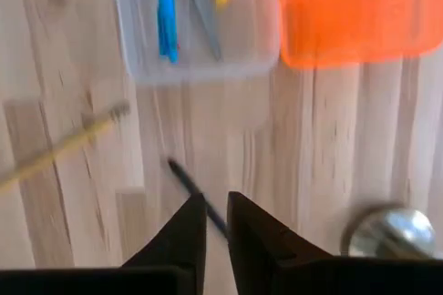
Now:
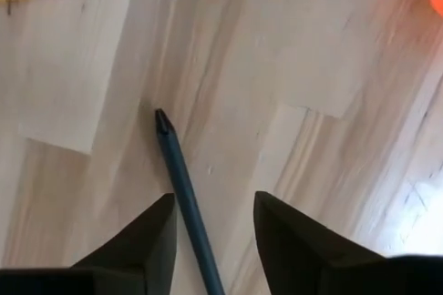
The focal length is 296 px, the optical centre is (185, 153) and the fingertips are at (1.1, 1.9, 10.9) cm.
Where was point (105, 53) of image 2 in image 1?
[135, 144]
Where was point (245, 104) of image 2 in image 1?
[210, 140]
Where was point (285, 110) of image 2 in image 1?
[232, 138]
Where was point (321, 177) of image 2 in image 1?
[266, 161]
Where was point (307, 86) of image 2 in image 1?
[239, 119]
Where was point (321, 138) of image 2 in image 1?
[257, 142]
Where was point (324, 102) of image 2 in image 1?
[251, 122]
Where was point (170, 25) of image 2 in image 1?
[160, 119]
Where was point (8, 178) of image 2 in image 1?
[112, 213]
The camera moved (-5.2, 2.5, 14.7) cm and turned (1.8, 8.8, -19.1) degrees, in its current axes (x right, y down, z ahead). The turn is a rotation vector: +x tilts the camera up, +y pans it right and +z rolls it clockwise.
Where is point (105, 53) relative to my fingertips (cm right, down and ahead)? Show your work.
Match in image 1: (135, 144)
Lens distortion: small
Without the rotation = (135, 144) rotated by (-1.8, -8.8, 19.1) degrees = (92, 129)
Shift in y = 129 - 53 = 76 px
Pixels from centre = 129 - 153 = -24 px
Depth = (focal length × move down - pixels from centre × move ahead) / shift = (296 × 2.5 - (-24) × 14.7) / 76 = (740 - (-352.8)) / 76 = 1092.8 / 76 = 14.4 cm
Right of the camera = (x - centre x) × depth / focal length = (105 - 185) × 14.4 / 296 = -3.9 cm
Down from the camera = (y - centre y) × depth / focal length = (53 - 153) × 14.4 / 296 = -4.9 cm
Offset = (right, down, depth) - fingertips = (-3.9, -4.9, 14.4) - (1.1, 1.9, 10.9) = (-5.0, -6.8, 3.5) cm
Would the fingertips close on that exact spot? no
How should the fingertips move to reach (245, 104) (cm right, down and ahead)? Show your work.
Match in image 1: (210, 140)
Lens distortion: small
Without the rotation = (210, 140) rotated by (-1.8, -8.8, 19.1) degrees = (167, 151)
Shift in x = 167 - 245 = -78 px
Pixels from centre = 167 - 185 = -18 px
Depth = (focal length × move right - pixels from centre × move ahead) / shift = (296 × (-5.2) - (-18) × 14.7) / (-78) = (-1539.2 - (-264.6)) / (-78) = -1274.6 / (-78) = 16.3 cm
Right of the camera = (x - centre x) × depth / focal length = (245 - 185) × 16.3 / 296 = 3.3 cm
Down from the camera = (y - centre y) × depth / focal length = (104 - 153) × 16.3 / 296 = -2.7 cm
Offset = (right, down, depth) - fingertips = (3.3, -2.7, 16.3) - (1.1, 1.9, 10.9) = (2.2, -4.6, 5.4) cm
Would the fingertips close on that exact spot? no
